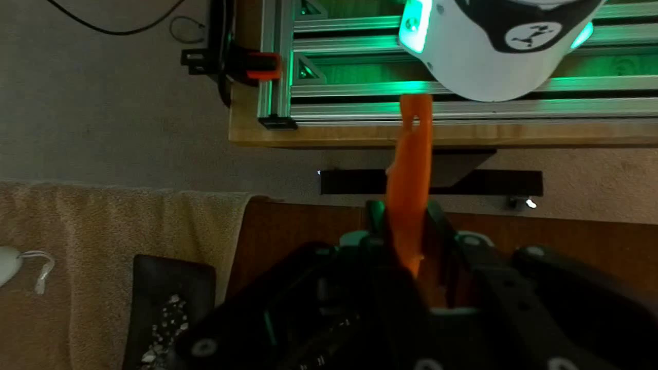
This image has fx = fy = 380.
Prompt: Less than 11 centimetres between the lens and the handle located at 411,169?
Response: No

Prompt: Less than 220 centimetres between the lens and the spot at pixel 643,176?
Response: Yes

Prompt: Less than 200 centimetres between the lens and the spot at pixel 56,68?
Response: Yes

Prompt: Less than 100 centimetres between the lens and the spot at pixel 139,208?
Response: Yes

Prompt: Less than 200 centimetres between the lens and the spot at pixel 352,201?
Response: Yes

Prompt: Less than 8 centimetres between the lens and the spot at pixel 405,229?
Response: No

